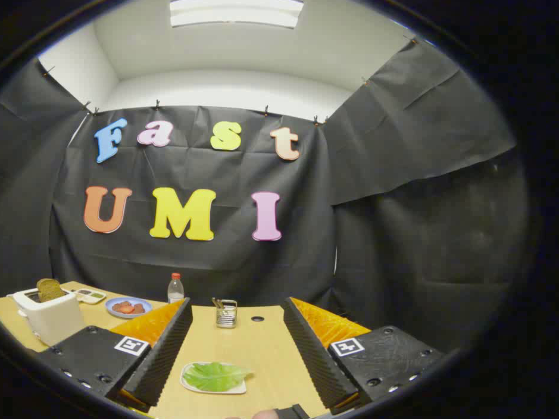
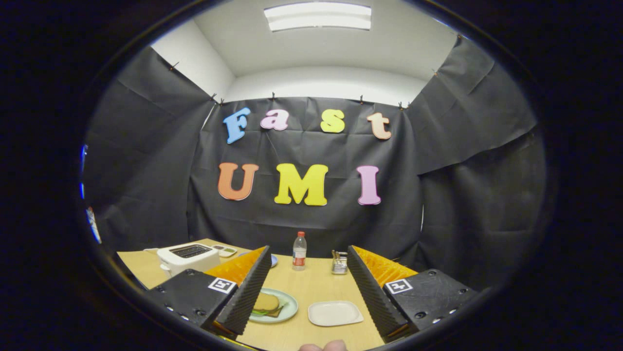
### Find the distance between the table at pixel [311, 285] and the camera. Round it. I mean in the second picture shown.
It's 48 cm away.

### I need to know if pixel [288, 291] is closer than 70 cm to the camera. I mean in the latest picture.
Yes

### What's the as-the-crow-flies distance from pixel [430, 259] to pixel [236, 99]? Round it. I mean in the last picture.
It's about 225 cm.

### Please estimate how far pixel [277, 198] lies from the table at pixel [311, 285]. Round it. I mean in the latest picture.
Somewhere around 70 cm.

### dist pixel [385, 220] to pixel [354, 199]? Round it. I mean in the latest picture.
I'd say 30 cm.

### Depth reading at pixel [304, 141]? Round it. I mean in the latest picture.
114 cm.

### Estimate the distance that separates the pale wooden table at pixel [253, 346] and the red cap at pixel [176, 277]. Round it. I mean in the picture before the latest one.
Close to 40 cm.

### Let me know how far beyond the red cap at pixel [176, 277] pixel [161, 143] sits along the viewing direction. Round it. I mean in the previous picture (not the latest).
Pixel [161, 143] is farther by 36 cm.

